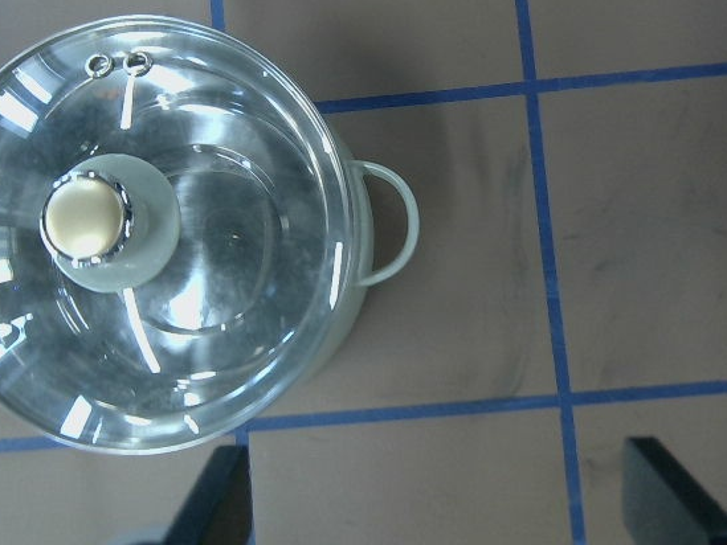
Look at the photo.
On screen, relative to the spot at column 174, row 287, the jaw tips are lower.
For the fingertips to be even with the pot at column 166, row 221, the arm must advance 15.5 centimetres.
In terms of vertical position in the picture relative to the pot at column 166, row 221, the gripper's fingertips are further down.
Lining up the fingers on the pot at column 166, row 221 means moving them 12.3 centimetres left and 4.8 centimetres up.
